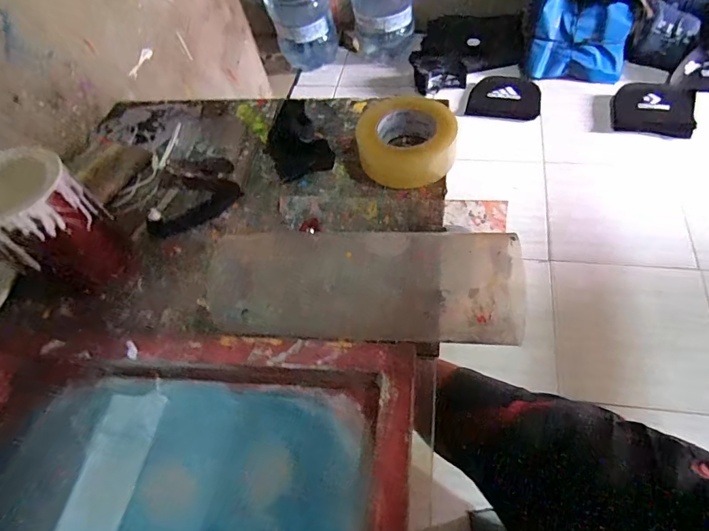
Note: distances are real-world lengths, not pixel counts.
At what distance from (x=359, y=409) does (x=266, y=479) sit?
0.103 metres

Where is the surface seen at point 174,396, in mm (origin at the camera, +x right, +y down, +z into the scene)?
(-181, 133, 470)

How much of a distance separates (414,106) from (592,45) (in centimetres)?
132.1

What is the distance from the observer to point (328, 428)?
0.424 metres

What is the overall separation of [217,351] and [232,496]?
131mm

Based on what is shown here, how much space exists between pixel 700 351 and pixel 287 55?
5.807ft

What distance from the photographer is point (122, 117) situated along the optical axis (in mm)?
750

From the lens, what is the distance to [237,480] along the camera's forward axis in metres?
0.417

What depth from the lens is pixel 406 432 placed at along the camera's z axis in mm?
379

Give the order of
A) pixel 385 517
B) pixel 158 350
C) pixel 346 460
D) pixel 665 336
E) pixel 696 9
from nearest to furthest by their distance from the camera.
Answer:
pixel 385 517
pixel 346 460
pixel 158 350
pixel 665 336
pixel 696 9

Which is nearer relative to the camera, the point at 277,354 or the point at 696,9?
the point at 277,354

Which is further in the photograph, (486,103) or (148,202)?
(486,103)

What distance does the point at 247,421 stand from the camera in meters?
0.445

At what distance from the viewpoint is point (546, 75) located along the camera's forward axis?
1.560 m

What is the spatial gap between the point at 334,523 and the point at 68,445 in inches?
11.16

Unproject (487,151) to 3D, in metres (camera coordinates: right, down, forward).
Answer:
(0.448, -0.383, 1.439)

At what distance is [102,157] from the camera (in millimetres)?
654

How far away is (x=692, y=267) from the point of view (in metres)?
1.100

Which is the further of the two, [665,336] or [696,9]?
[696,9]

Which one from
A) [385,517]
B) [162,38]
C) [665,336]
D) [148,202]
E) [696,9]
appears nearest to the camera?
[385,517]

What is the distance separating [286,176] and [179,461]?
1.208 feet

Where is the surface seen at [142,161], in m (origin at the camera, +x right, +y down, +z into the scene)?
(-0.301, -0.150, 0.670)

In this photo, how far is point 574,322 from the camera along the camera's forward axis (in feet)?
3.666
